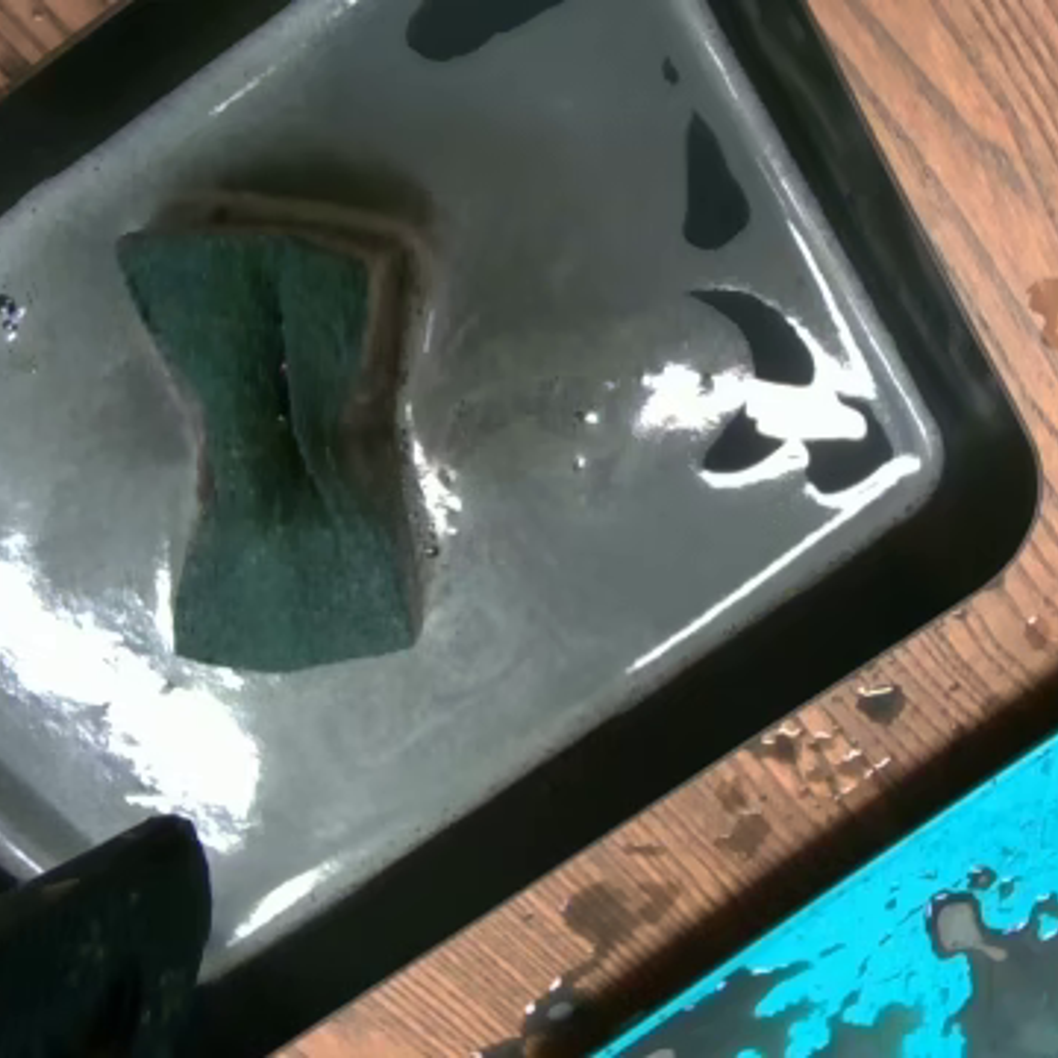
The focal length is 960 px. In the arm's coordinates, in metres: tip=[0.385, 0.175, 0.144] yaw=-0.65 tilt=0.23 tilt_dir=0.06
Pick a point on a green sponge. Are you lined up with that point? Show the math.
Green sponge: at (265, 304)
Where the gripper would land: (562, 490)
Offset right in the image ≈ -0.057 m
Offset up in the image ≈ 0.047 m
Image right, in the arm's axes = (cos(yaw), sin(yaw)) = (cos(-0.65), sin(-0.65)) = (0.796, -0.605)
Image up, in the arm's axes = (-sin(yaw), cos(yaw)) = (0.605, 0.796)
Move = offset right × image right + offset up × image up = -0.057 × (0.796, -0.605) + 0.047 × (0.605, 0.796) = (-0.017, 0.072) m
Target = tip + move = (0.385, 0.175) + (-0.017, 0.072) = (0.368, 0.247) m
Distance to move = √((-0.017)² + 0.072²) = 0.074 m
Lined up (within 0.02 m)? 0.074 ≥ 0.02, so no
